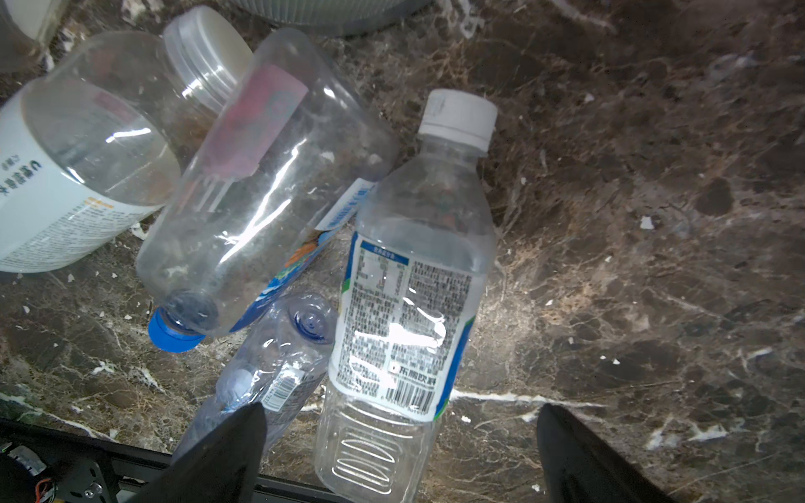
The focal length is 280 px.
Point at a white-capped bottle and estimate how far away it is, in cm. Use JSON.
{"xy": [423, 239], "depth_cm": 10.7}
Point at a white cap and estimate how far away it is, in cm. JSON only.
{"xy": [459, 116], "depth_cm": 10.9}
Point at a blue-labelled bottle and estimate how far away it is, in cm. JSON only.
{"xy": [297, 151], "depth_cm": 11.0}
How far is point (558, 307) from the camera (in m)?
0.169
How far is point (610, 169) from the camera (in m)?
0.145
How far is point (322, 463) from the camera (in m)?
0.151
